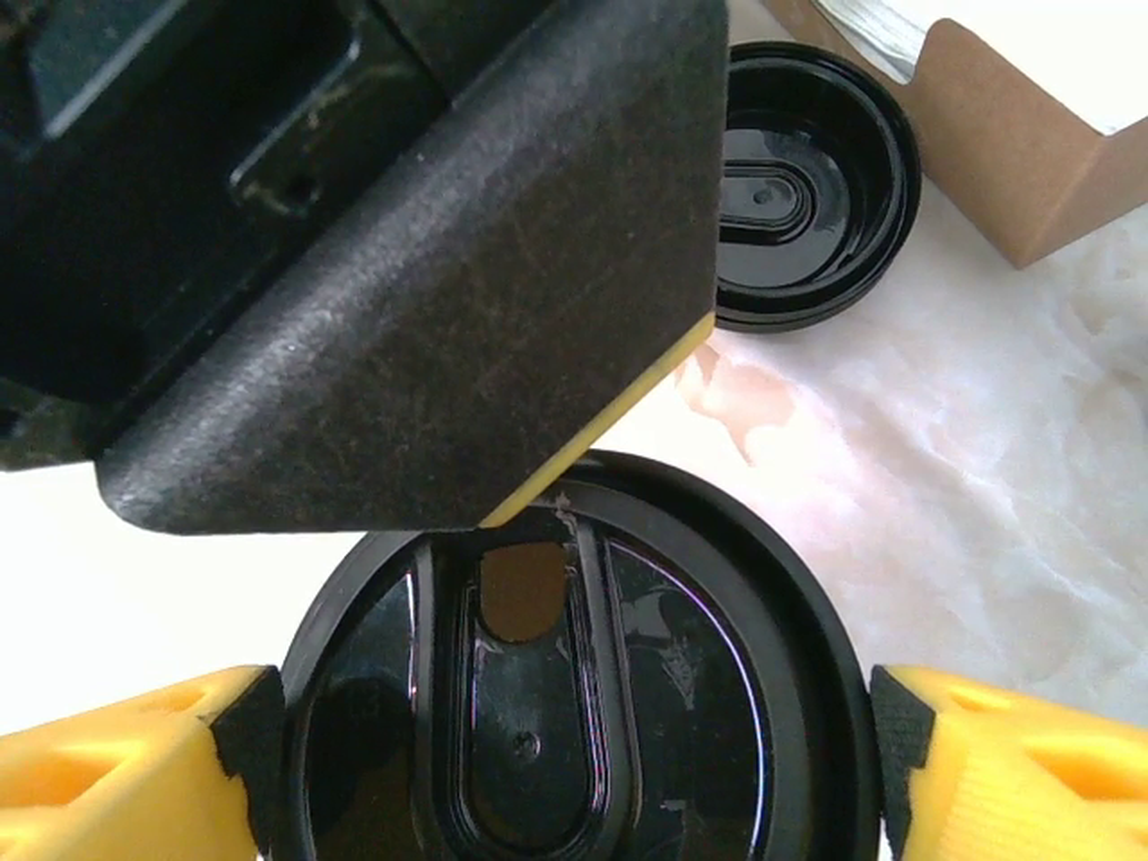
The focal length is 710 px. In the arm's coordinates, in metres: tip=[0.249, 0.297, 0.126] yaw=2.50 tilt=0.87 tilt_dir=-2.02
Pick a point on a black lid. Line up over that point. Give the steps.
Black lid: pixel (822, 162)
Spot straight below the gripper: (586, 706)
Gap right in the picture: about 0.063 m
Gap up in the picture: about 0.170 m
Picture right, in the arm's axes = (cos(yaw), sin(yaw)) = (cos(2.50), sin(2.50)) = (-0.801, 0.598)
Picture up, in the arm's axes = (-sin(yaw), cos(yaw)) = (-0.598, -0.801)
Move = gap right * picture right + gap up * picture up = 0.063 * (-0.801, 0.598) + 0.170 * (-0.598, -0.801) = (-0.152, -0.098) m
New position = tip + move = (0.249, 0.297) + (-0.152, -0.098) = (0.097, 0.199) m
Distance to move = sqrt((-0.152)^2 + (-0.098)^2) = 0.181 m
Lined up to begin with (within 0.02 m)? 0.181 >= 0.02, so no
